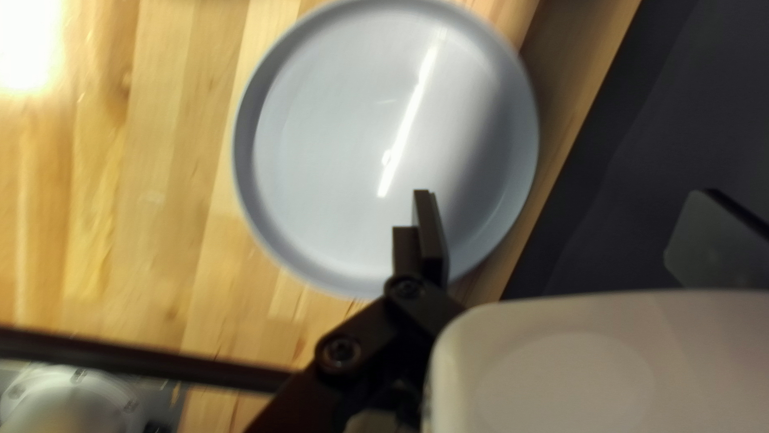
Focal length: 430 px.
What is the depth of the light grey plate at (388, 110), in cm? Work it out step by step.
Physical size ≈ 24.3 cm
Edges: (233, 148), (537, 148)
Apparent size = 537 - 233 = 304 px
Distance from the camera = focal length × physical size / apparent size = 430 × 24.3 / 304 = 34.4 cm
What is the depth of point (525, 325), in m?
0.073
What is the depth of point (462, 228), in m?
0.389
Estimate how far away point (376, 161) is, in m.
0.357
